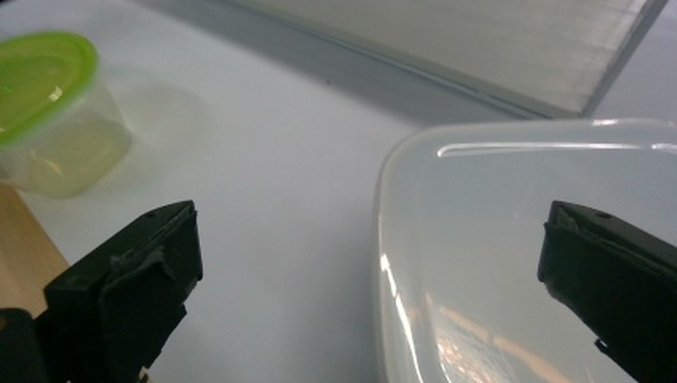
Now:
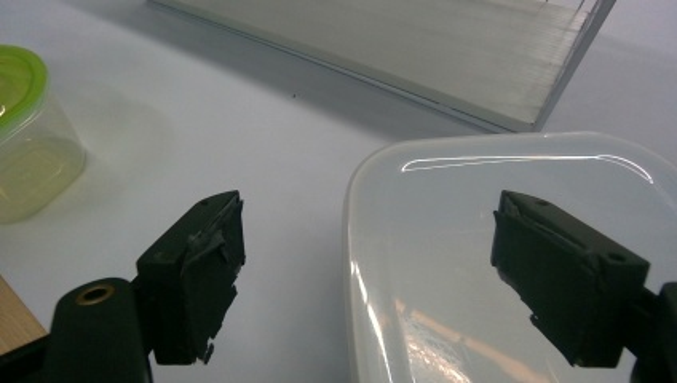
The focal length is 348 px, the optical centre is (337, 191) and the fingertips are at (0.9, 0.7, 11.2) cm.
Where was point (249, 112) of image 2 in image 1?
[284, 98]
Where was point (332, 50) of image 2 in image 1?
[369, 36]
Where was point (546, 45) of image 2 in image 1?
[600, 29]
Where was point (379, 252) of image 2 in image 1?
[410, 246]
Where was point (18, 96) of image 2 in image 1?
[70, 80]
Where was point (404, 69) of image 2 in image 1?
[443, 55]
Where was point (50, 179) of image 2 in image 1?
[98, 159]
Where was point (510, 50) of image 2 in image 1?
[558, 34]
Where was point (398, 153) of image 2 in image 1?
[432, 141]
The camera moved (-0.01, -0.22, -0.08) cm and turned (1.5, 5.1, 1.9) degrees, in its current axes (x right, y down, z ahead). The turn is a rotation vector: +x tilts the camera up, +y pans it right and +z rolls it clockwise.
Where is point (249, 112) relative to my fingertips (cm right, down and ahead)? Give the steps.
Match in image 1: (284, 98)
Lens distortion: small
Without the rotation = (284, 98) rotated by (-1.5, -5.1, -1.9) degrees = (249, 108)
Parallax in y = 108 - 112 = -4 px, too small to triangulate
Estimated depth ≈ 25.3 cm
Right of the camera = (x - centre x) * depth / focal length = (249 - 337) * 25.3 / 348 = -6.4 cm
Down from the camera = (y - centre y) * depth / focal length = (112 - 191) * 25.3 / 348 = -5.7 cm
From the fingertips = (right, down, depth) - fingertips = (-6.4, -5.7, 25.3) - (0.9, 0.7, 11.2) = (-7.3, -6.4, 14.1) cm
Between the fingers? no
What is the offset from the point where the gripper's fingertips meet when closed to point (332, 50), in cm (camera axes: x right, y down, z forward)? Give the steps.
Match in image 1: (369, 36)
Lens distortion: small
Without the rotation = (369, 36) rotated by (-1.5, -5.1, -1.9) degrees = (333, 47)
Parallax in y = 47 - 50 = -3 px, too small to triangulate
Estimated depth ≈ 26.5 cm
Right of the camera = (x - centre x) * depth / focal length = (332 - 337) * 26.5 / 348 = -0.4 cm
Down from the camera = (y - centre y) * depth / focal length = (50 - 191) * 26.5 / 348 = -10.7 cm
From the fingertips = (right, down, depth) - fingertips = (-0.4, -10.7, 26.5) - (0.9, 0.7, 11.2) = (-1.3, -11.4, 15.3) cm
Between the fingers? no
